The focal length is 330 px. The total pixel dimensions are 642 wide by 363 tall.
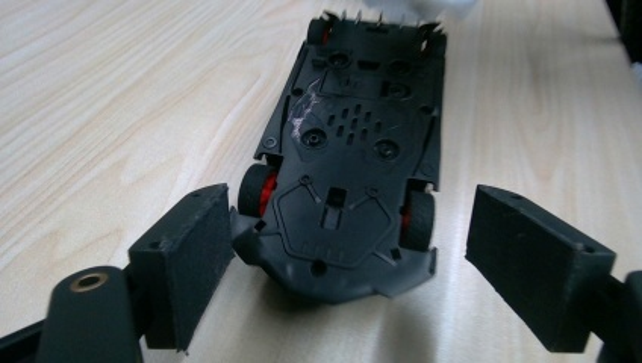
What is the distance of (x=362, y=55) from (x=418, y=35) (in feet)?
0.095

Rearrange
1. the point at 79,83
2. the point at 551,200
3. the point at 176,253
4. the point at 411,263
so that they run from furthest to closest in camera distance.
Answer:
the point at 79,83
the point at 551,200
the point at 411,263
the point at 176,253

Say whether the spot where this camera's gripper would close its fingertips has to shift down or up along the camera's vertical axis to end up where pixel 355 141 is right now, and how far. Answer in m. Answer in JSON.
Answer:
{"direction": "up", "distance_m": 0.021}

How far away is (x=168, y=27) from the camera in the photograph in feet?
0.709

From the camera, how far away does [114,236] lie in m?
0.127

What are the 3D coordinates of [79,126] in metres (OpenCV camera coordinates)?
(-0.118, -0.027, 0.159)

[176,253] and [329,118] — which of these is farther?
[329,118]

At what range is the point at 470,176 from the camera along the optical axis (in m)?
0.158

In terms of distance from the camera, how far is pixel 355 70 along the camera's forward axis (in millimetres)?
134

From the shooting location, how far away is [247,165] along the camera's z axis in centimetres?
15.3

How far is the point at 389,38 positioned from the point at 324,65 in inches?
1.35

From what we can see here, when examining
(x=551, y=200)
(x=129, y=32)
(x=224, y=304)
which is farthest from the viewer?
(x=129, y=32)

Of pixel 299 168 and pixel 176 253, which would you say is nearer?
pixel 176 253

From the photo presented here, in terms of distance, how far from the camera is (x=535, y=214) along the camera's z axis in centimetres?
7.0

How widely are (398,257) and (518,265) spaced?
29mm

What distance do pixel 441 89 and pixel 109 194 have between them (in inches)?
5.61

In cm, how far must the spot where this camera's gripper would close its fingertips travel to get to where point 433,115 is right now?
4.4

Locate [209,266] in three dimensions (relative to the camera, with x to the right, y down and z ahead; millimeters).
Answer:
(-26, 20, 78)

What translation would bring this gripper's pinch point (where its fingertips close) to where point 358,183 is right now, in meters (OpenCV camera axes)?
(0.002, -0.007, -0.012)

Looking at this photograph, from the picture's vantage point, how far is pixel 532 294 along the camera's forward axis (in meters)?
0.070

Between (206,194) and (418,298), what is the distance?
0.085m

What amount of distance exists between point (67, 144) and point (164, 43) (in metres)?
0.090

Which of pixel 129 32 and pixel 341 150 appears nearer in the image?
pixel 341 150

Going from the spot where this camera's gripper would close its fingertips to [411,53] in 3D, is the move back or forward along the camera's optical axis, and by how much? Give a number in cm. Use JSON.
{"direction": "forward", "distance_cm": 2.5}

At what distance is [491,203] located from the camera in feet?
0.258

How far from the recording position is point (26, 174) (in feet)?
0.463

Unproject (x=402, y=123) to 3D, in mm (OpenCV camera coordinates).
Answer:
(28, -20, 115)
